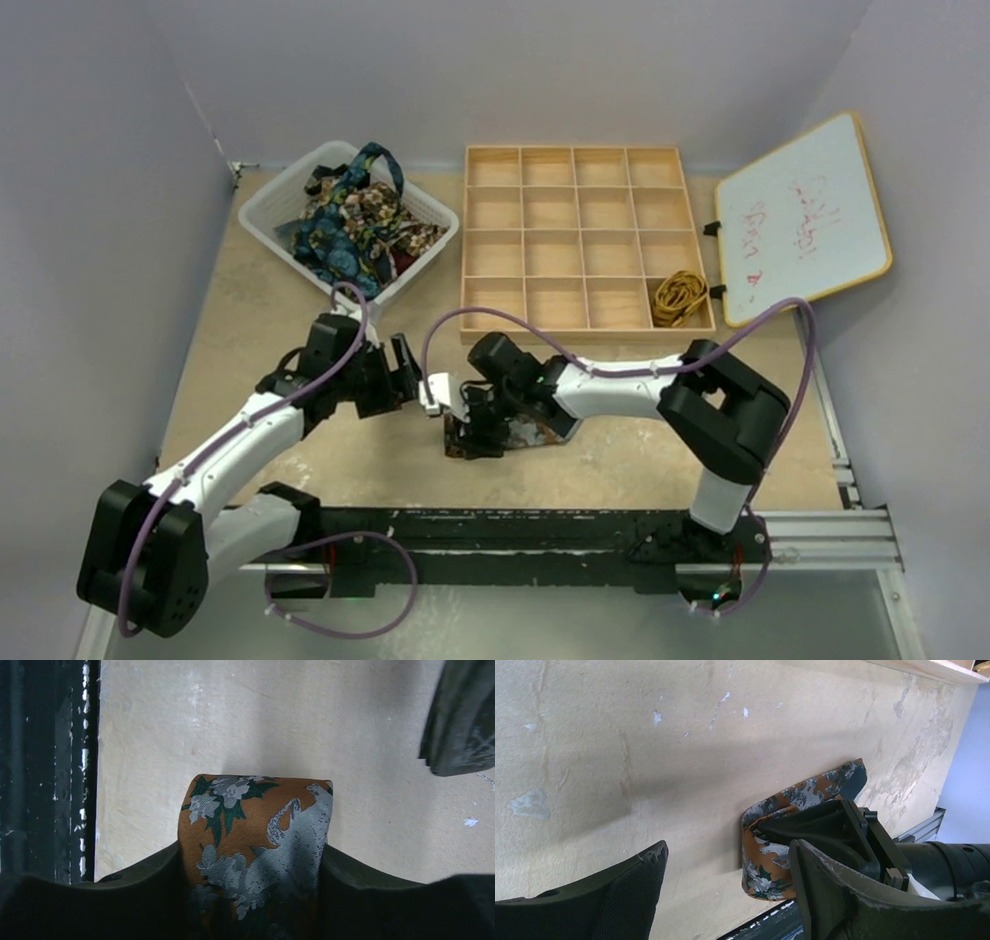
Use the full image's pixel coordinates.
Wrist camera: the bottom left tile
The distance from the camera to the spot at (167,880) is 8.1 cm.
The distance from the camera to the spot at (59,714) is 15.7 cm.
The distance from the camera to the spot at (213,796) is 10.6 cm.
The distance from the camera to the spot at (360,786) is 14.8 cm.
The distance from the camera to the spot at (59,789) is 16.3 cm.
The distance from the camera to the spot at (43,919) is 3.8 cm.
